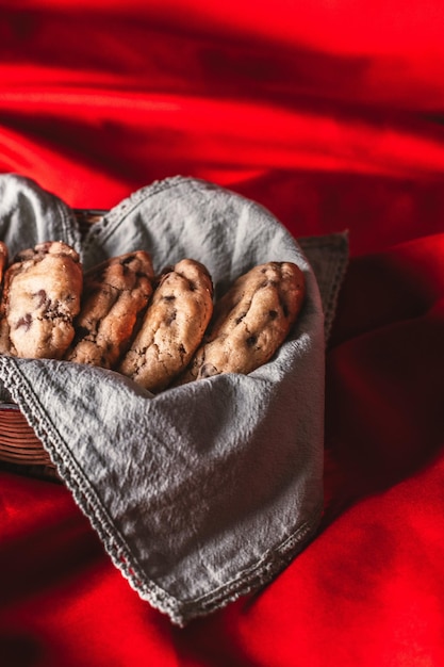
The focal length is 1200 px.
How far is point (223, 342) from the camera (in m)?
0.648
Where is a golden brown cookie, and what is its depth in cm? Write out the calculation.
Location: (170, 326)
Edge pixels: (143, 386), (200, 264)
Apparent span = √((200 - 143)² + (386 - 264)²) = 135 px
Real span ≈ 7.2 cm
Depth = focal length · real span / apparent span = 1200 · 7.2 / 135 = 64.0 cm
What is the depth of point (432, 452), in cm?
68.7
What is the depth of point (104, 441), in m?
0.593
